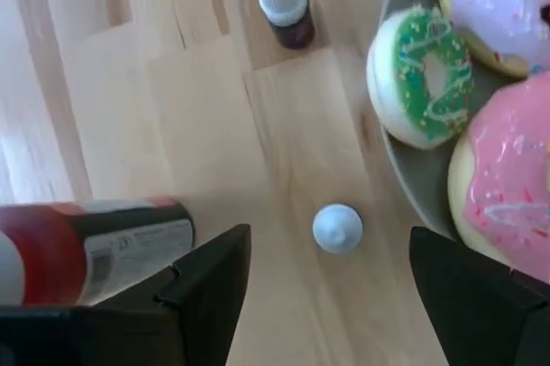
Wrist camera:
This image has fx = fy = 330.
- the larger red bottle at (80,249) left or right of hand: Left
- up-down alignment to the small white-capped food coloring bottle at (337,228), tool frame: 6 mm up
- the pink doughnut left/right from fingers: 69 mm right
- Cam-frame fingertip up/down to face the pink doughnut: Up
